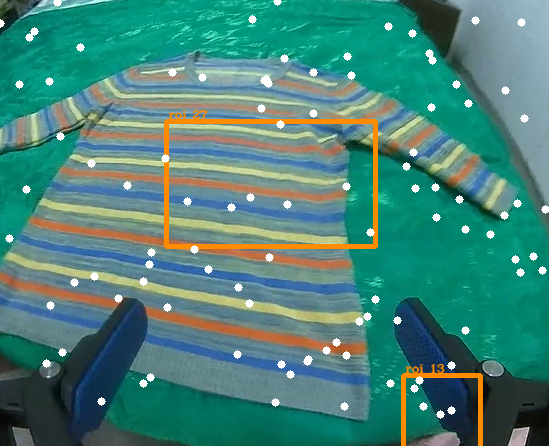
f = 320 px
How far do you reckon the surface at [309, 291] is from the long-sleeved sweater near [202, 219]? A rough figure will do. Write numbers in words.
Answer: Fourteen centimetres.
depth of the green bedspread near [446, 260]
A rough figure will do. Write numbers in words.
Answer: Thirty centimetres.
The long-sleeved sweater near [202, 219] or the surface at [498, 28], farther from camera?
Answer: The surface at [498, 28].
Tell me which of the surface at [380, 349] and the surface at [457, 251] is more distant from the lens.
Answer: The surface at [457, 251].
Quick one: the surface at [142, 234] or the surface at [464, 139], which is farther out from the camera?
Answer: The surface at [464, 139].
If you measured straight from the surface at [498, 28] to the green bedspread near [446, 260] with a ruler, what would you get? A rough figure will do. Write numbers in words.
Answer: One hundred sixty-one centimetres.
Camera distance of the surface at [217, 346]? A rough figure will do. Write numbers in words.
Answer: Twenty-six centimetres.
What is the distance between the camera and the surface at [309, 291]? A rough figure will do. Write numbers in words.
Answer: Twenty-nine centimetres.
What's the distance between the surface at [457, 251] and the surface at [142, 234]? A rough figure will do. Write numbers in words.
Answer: Thirty-four centimetres.
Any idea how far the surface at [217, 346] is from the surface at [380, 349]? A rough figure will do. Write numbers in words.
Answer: Fourteen centimetres.
